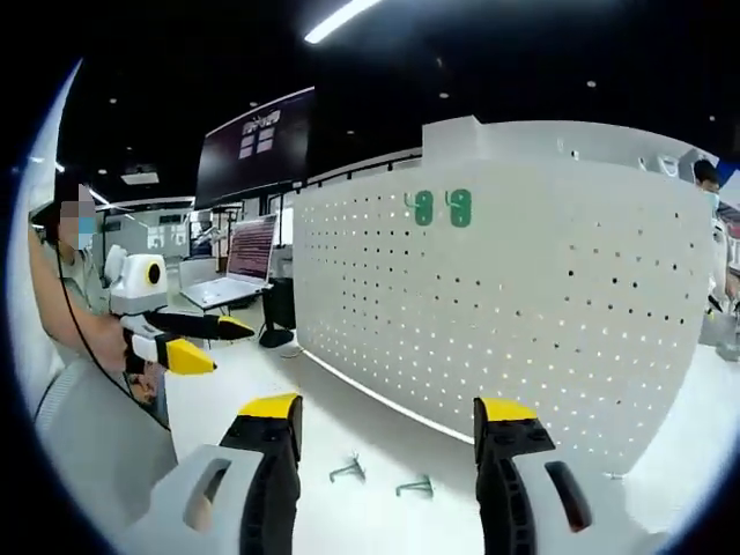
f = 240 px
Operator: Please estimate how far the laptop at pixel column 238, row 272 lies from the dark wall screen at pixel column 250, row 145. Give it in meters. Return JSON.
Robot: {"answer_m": 0.480}
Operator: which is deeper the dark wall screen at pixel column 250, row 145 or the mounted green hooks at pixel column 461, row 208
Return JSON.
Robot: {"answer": "dark wall screen"}
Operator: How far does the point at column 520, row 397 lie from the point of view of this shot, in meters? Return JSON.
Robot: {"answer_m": 0.237}
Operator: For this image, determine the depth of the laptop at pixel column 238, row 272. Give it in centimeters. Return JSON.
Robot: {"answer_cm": 83.1}
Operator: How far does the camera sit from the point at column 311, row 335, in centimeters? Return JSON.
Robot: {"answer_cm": 52.1}
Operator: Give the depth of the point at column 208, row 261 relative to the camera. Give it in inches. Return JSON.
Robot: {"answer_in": 136.4}
